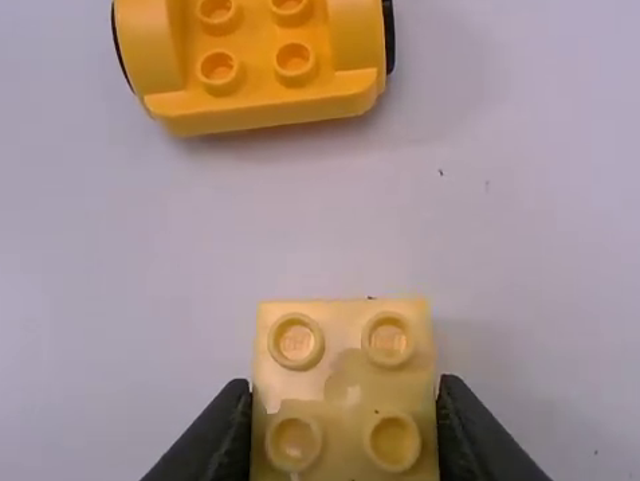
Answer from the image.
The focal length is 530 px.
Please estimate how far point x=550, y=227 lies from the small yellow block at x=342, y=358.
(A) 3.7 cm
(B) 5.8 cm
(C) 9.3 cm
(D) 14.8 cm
B
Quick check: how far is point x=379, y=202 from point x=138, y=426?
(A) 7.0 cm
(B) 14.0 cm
A
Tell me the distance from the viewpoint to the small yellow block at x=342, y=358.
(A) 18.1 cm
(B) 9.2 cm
B
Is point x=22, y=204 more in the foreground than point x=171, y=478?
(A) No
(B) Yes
A
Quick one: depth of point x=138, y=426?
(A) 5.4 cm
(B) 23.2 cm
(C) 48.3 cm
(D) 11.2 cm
D
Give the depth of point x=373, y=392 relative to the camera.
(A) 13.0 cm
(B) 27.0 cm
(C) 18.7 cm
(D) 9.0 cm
D
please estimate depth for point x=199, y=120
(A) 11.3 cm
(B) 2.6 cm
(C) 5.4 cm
A
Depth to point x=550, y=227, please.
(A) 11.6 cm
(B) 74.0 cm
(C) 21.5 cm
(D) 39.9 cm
A
